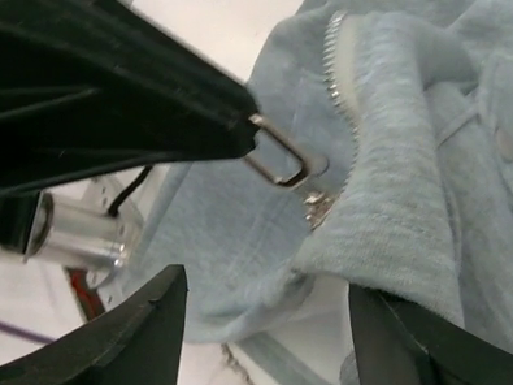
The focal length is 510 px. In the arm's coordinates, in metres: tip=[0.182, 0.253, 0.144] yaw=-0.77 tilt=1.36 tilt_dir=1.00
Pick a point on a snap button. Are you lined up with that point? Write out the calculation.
Snap button: pixel (505, 145)
Where the gripper would land if it went straight down: (488, 339)
Gap right in the picture: about 0.039 m
Gap up in the picture: about 0.077 m
Picture right, in the arm's axes = (cos(yaw), sin(yaw)) = (cos(-0.77), sin(-0.77)) = (0.718, -0.696)
Picture up, in the arm's axes = (-sin(yaw), cos(yaw)) = (0.696, 0.718)
Move = gap right * picture right + gap up * picture up = 0.039 * (0.718, -0.696) + 0.077 * (0.696, 0.718) = (0.082, 0.028) m
Goal = tip + move = (0.182, 0.253) + (0.082, 0.028) = (0.264, 0.281) m
Distance to move = sqrt(0.082^2 + 0.028^2) = 0.087 m
Lined up (within 0.02 m)? 0.087 >= 0.02, so no
